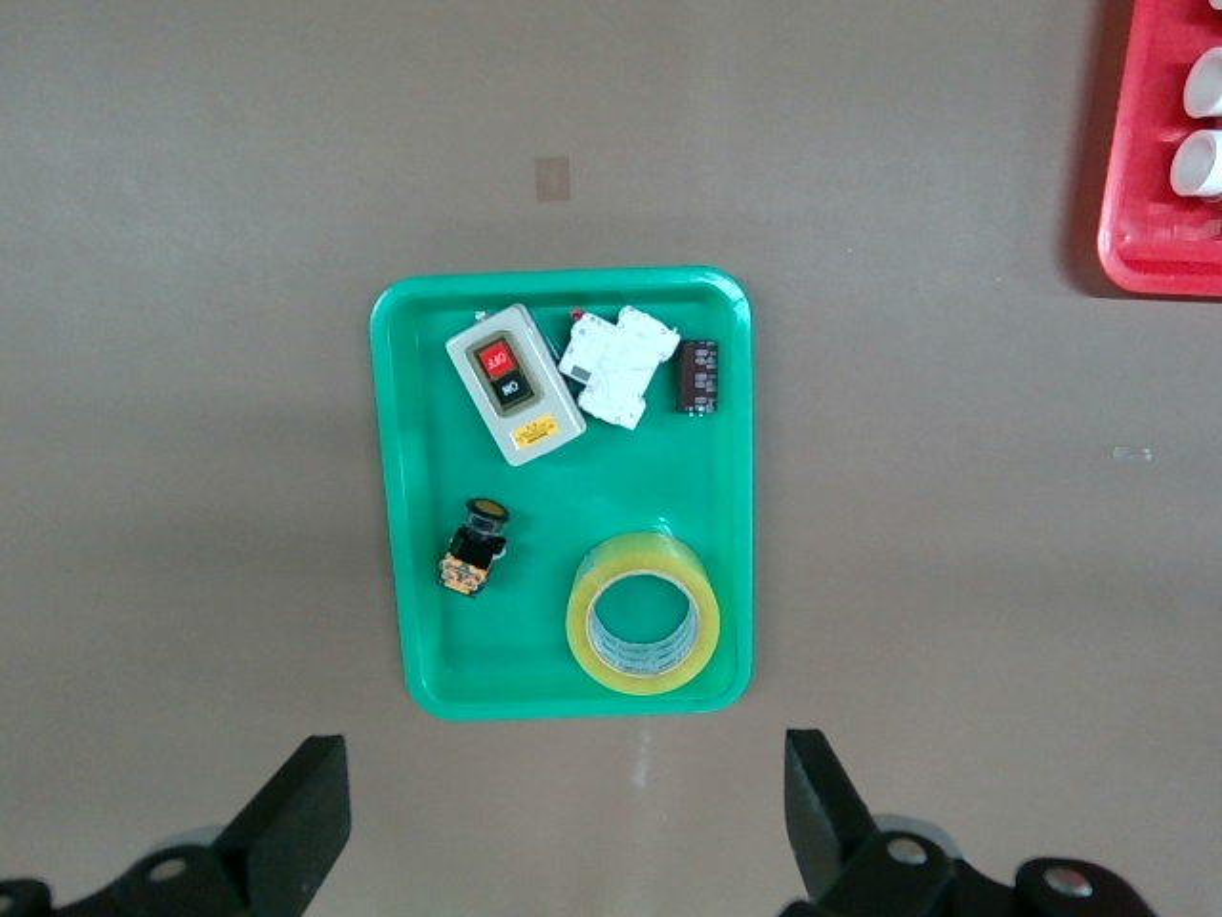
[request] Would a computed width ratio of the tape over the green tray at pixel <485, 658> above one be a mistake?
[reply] yes
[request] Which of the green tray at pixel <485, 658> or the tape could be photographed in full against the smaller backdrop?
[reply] the tape
